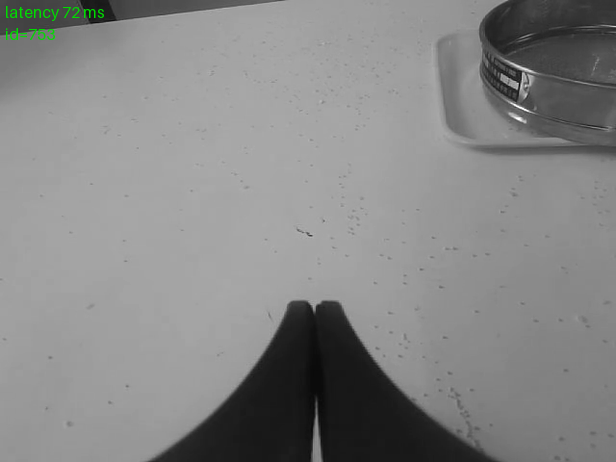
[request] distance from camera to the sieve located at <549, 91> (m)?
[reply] That's 0.341 m.
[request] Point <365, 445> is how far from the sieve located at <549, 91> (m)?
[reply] The distance is about 0.344 m.
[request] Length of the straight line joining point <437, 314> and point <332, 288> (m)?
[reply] They're about 0.063 m apart.
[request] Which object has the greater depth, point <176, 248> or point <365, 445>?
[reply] It's point <176, 248>.
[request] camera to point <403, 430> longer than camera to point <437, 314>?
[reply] no
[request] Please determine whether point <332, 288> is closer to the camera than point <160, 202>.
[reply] yes
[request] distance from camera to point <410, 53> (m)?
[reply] That's 0.503 m.
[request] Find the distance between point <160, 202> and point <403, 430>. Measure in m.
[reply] Close to 0.336 m.
